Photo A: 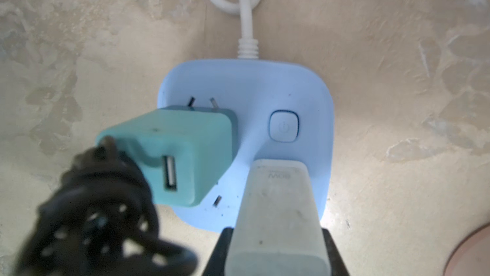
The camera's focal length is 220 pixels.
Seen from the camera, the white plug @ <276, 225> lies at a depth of 7.8 cm.
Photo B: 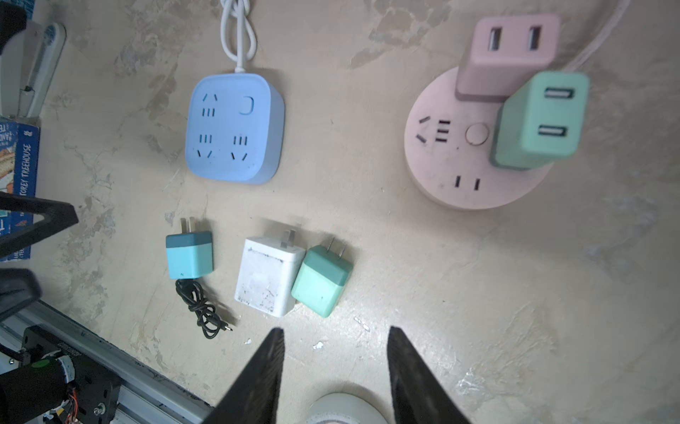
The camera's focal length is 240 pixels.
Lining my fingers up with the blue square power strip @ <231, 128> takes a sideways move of 9.7 cm left.
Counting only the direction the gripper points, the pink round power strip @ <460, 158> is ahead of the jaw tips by 10.9 cm.
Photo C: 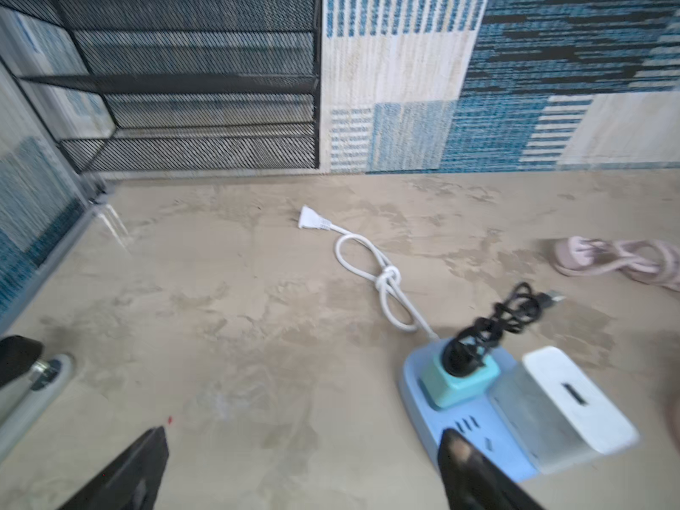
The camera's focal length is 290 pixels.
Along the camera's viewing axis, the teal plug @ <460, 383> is 19.8 cm out.
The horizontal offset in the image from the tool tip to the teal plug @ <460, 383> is 11.1 cm right.
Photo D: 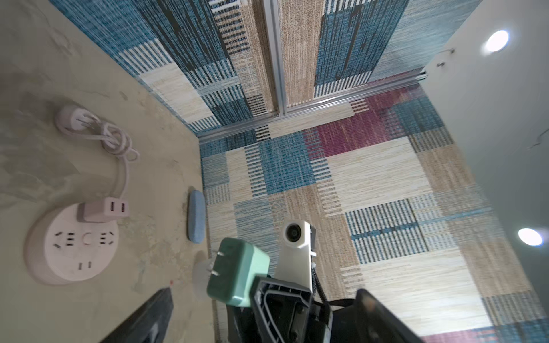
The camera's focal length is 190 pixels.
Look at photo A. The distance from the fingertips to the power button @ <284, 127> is 5.3 cm.
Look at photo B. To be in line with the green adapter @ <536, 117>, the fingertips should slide 10.5 cm right.
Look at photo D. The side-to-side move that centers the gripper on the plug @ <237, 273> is 1.7 cm left.
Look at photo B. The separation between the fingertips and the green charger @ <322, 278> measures 11.1 cm.
